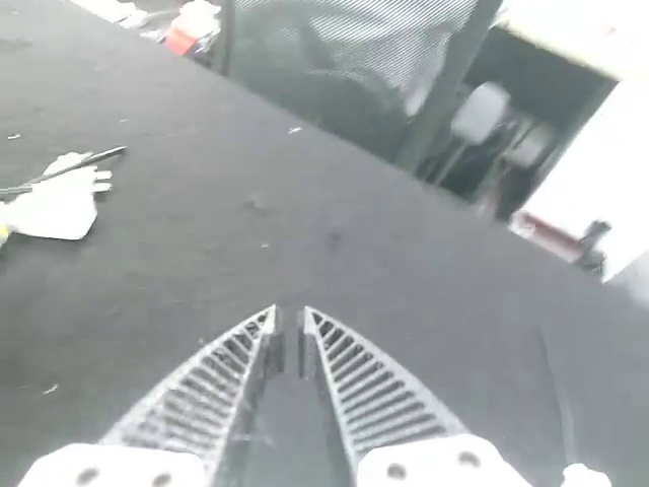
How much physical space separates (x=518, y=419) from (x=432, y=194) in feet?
0.78

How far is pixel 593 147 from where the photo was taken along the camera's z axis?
130.8 centimetres

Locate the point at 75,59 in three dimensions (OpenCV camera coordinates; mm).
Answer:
(-263, -192, 500)

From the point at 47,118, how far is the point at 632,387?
21.97 inches

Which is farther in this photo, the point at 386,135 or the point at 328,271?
the point at 386,135

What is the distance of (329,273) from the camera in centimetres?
37.8

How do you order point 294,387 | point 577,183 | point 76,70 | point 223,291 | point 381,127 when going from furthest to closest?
point 577,183 > point 381,127 > point 76,70 > point 223,291 > point 294,387

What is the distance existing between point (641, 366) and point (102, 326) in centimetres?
43.1

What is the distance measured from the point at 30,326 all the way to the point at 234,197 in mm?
186

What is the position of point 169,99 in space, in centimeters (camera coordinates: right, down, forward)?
(-15.8, -14.5, 49.2)

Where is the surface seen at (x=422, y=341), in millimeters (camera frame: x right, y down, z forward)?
(80, 81, 356)

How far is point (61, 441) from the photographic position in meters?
0.25

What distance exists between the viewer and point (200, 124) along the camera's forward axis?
18.76 inches

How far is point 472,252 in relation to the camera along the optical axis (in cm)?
44.2

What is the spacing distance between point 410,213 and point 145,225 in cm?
24.8

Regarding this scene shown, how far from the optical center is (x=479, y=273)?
42.4 centimetres

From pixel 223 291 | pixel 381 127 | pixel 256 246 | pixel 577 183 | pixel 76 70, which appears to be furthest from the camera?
pixel 577 183

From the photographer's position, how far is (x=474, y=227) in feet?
1.54

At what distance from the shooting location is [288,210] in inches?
16.49

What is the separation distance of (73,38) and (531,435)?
1.975ft

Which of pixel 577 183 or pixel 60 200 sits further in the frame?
pixel 577 183

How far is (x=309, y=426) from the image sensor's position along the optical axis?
11.32 inches

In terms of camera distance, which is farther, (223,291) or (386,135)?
(386,135)
